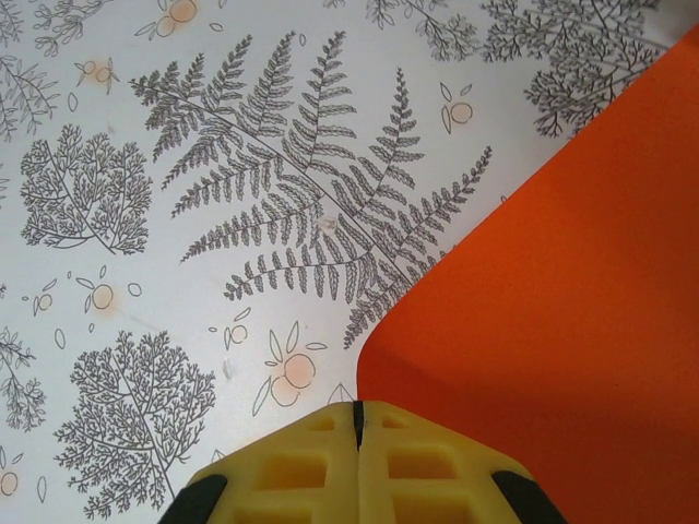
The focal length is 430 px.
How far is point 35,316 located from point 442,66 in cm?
17.7

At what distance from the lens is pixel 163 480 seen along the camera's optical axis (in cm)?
13.8

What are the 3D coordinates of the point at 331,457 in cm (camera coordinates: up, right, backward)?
(-3.2, -0.3, -6.9)

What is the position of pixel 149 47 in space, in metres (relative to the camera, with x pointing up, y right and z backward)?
(0.090, -0.085, -0.177)

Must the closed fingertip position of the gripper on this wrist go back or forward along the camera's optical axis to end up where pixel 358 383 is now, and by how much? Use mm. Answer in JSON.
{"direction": "forward", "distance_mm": 36}

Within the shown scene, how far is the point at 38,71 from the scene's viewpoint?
188 millimetres

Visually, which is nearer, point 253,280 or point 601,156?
point 601,156

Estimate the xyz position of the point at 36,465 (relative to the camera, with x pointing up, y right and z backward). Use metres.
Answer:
(-0.072, -0.112, -0.149)

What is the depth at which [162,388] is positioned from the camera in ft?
0.475

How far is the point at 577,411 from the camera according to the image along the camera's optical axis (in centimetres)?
11.5

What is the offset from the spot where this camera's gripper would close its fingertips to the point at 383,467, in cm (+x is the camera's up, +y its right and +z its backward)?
(0.4, 0.4, 2.9)

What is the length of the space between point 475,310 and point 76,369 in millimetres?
141

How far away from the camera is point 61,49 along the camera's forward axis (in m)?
0.188

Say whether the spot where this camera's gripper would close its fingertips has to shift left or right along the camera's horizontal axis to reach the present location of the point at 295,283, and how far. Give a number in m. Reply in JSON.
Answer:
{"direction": "left", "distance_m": 0.020}

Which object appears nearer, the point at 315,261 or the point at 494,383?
the point at 494,383

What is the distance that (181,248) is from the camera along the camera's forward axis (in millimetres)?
154

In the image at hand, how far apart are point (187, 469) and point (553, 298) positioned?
0.412 feet

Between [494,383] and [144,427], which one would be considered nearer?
[494,383]

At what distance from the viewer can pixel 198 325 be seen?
0.146 metres

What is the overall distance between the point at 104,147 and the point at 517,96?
0.158 meters

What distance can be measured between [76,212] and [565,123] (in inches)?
7.14

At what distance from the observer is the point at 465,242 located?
131mm

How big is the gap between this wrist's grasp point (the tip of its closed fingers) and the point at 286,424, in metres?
0.048

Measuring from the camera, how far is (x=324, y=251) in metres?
0.142
